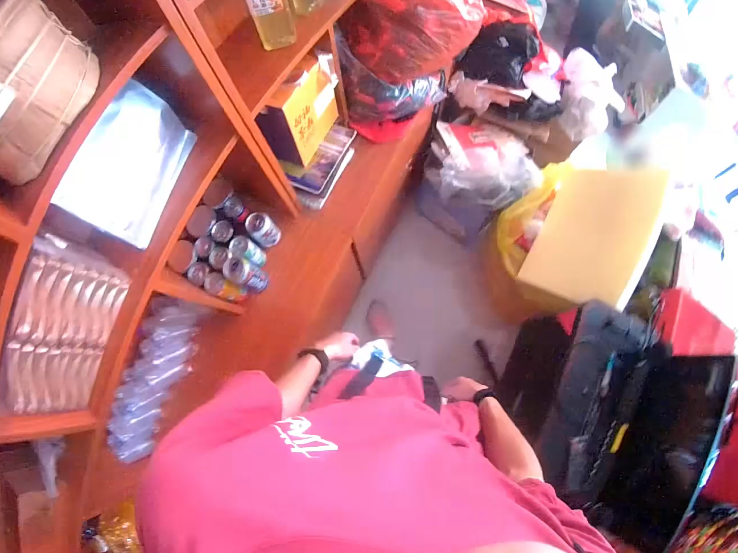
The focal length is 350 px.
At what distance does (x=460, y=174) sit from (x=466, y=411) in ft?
2.692

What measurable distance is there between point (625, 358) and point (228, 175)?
3.833 ft

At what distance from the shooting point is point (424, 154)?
52.62 inches

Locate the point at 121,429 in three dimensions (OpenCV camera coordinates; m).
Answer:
(-0.713, 0.449, 0.749)

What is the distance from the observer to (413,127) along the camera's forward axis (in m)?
1.021

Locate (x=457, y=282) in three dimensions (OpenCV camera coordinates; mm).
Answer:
(551, 38, 2130)

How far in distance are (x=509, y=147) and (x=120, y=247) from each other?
1.322 metres

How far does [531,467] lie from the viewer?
473 millimetres

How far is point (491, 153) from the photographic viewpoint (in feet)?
3.692

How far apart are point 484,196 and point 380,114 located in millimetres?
491

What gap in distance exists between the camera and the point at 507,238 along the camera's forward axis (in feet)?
3.958

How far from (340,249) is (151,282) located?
52.8 cm

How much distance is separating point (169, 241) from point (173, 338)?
405mm

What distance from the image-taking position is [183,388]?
845 millimetres

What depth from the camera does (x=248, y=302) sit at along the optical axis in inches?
35.87

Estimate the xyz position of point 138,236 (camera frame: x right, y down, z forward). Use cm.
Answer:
(-38.3, -6.4, 48.6)

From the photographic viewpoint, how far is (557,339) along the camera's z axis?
0.749m

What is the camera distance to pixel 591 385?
0.667 m
